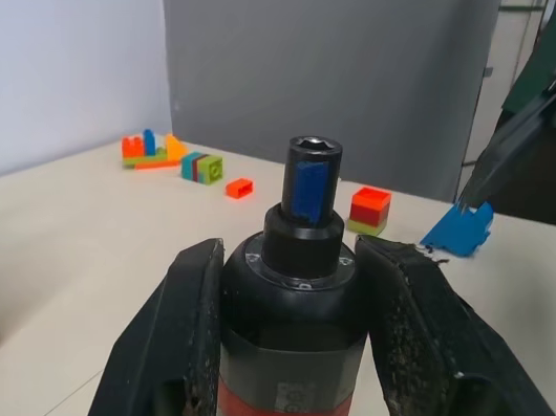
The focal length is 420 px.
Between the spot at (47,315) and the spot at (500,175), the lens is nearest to the spot at (500,175).
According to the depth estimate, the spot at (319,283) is 0.08 m from the camera.
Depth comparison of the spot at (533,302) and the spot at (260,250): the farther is the spot at (533,302).
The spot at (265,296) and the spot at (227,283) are 0.01 m apart.
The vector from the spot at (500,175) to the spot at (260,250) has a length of 0.14 m.
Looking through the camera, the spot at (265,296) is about 0.08 m away.
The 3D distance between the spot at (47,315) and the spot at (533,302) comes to 0.38 m.
